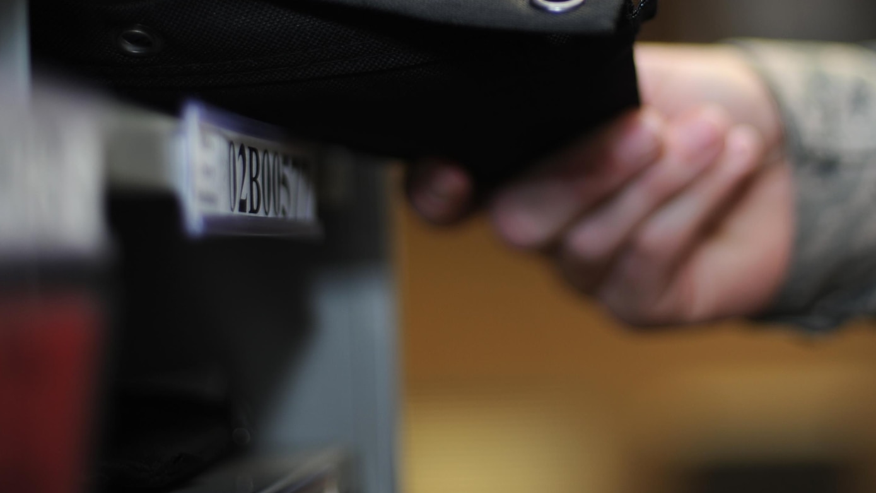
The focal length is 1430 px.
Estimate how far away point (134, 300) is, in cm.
53.5
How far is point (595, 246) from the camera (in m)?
0.586
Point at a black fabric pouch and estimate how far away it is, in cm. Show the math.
Location: (369, 63)
Edges: (36, 43), (632, 78)
Apparent size = sqrt((632 - 36)**2 + (78 - 43)**2) = 597 px
True size ~ 16.5 cm
Depth = focal length * true size / apparent size = 1430 * 16.5 / 597 = 39.5 cm
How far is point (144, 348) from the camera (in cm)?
54.2
